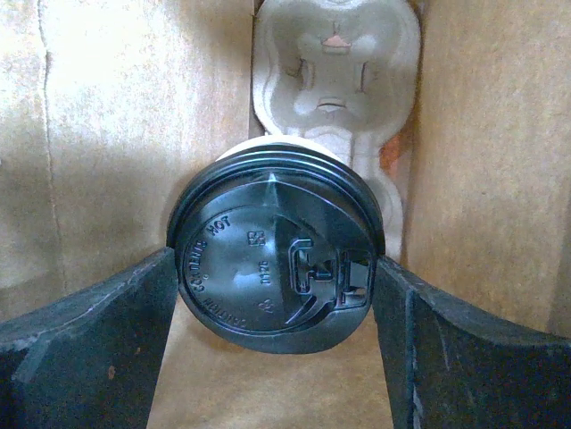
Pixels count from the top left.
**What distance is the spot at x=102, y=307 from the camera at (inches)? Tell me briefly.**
The camera sees the spot at x=102, y=307 at a depth of 3.5 in.

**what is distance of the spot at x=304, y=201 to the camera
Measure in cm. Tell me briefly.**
The distance from the camera to the spot at x=304, y=201 is 12.9 cm.

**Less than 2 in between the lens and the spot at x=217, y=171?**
no

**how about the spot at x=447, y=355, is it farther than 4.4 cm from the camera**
yes

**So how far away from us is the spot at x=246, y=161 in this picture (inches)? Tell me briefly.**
Along the camera's viewing axis, the spot at x=246, y=161 is 5.2 in out.

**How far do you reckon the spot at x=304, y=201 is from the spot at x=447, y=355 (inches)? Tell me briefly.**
The Euclidean distance from the spot at x=304, y=201 to the spot at x=447, y=355 measures 2.7 in.

